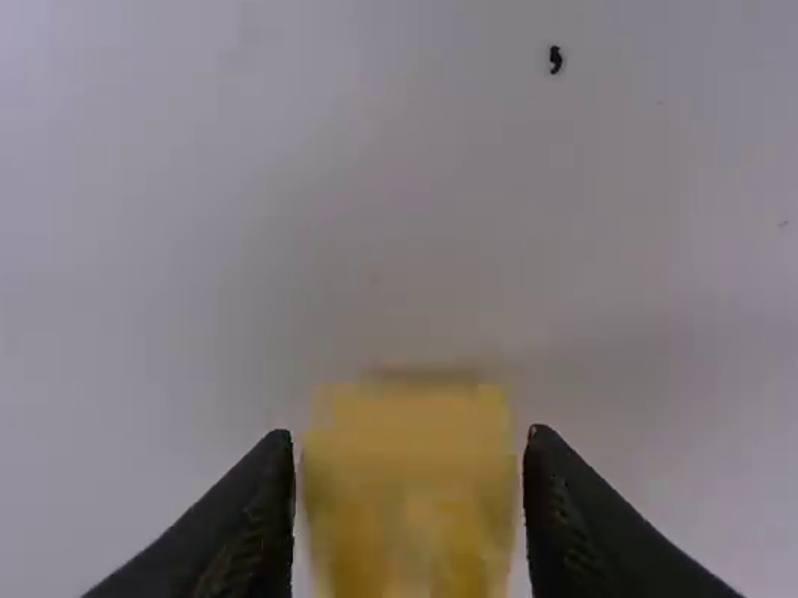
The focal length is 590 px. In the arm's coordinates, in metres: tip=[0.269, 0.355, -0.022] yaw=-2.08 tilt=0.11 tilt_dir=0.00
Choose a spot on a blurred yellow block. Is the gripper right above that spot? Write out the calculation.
Blurred yellow block: pixel (410, 492)
Going straight down, the gripper lands at: (412, 461)
Offset right in the image ≈ 0.000 m
Offset up in the image ≈ 0.006 m (measured parallel to the ground, though from here the point appears below the landing spot)
Image right, in the arm's axes = (cos(yaw), sin(yaw)) = (cos(-2.08), sin(-2.08)) = (-0.487, -0.873)
Image up, in the arm's axes = (-sin(yaw), cos(yaw)) = (0.873, -0.487)
Move = offset right * image right + offset up * image up = 0.000 * (-0.487, -0.873) + 0.006 * (0.873, -0.487) = (0.005, -0.003) m
Goal = tip + move = (0.269, 0.355) + (0.005, -0.003) = (0.274, 0.352) m
Length of the move = sqrt(0.005^2 + (-0.003)^2) = 0.006 m
Lined up (within 0.02 m)? 0.006 < 0.02, so yes
